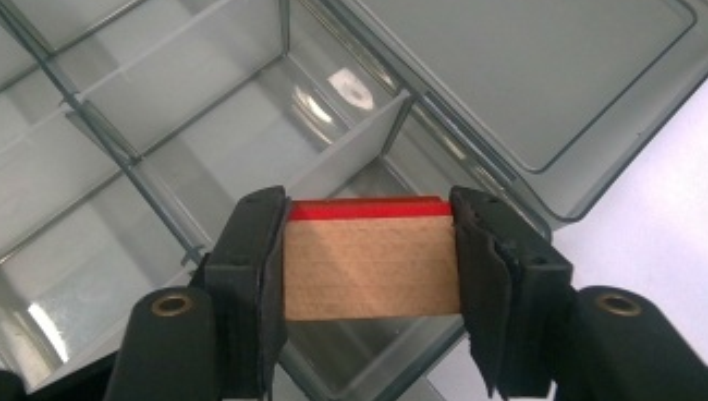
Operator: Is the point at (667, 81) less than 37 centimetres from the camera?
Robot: Yes
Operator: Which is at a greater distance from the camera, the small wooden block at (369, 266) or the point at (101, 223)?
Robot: The point at (101, 223)
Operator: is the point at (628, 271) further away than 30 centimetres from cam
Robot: No
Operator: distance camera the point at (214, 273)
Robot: 6 centimetres
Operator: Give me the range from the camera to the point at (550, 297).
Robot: 7 centimetres
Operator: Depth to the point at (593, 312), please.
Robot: 6 centimetres
